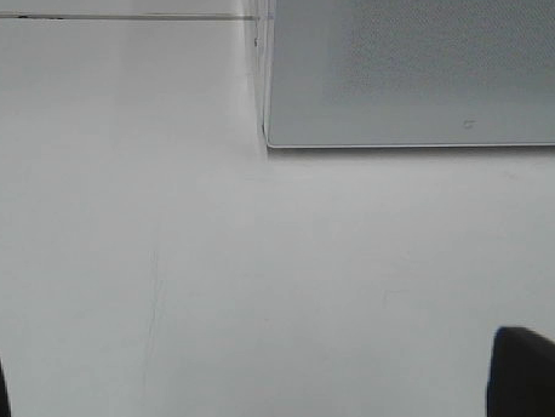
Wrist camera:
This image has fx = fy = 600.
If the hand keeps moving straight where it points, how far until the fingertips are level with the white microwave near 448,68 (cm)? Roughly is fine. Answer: about 38 cm
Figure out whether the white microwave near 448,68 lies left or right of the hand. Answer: right
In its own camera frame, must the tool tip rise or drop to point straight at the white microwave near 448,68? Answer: up
